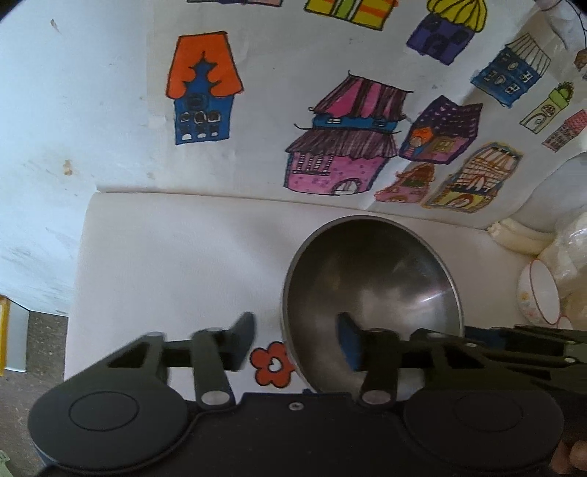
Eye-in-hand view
| distance camera to point <459, 70> | 12.1 centimetres. |
| point <238, 39> to point <126, 201> straight line | 15.5 centimetres. |
| nearer of point <268, 386> and point <238, 39> | Point <238, 39>. |
| point <240, 262> depth value | 20.0 centimetres. |
| point <133, 205> distance to camera | 19.3 centimetres. |
| depth of point <174, 94> | 13.2 centimetres. |
| point <126, 201> z distance from camera | 19.2 centimetres. |
